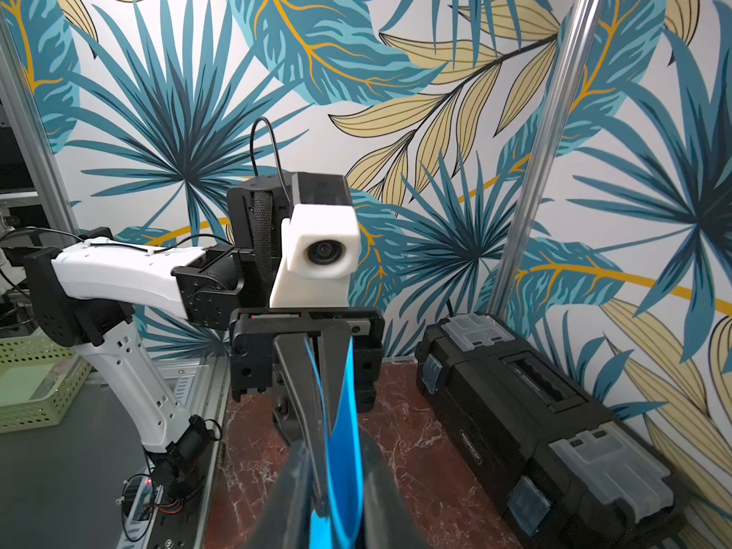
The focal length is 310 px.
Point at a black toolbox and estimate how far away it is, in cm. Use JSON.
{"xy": [584, 490], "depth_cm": 40.6}
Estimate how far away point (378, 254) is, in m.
0.763
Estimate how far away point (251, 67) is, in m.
0.556
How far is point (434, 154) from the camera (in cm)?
66.6
